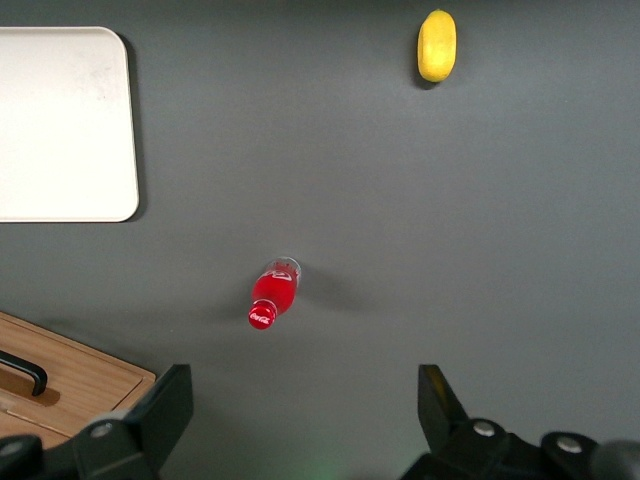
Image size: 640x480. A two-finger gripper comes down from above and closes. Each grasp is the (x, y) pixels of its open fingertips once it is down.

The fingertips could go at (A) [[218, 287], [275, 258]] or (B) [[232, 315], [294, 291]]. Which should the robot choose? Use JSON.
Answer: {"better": "B", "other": "misses"}

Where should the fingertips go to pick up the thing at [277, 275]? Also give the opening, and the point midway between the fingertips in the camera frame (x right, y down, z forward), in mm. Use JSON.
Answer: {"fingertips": [[249, 287], [281, 330]], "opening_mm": 64, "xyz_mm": [-69, 80, 455]}

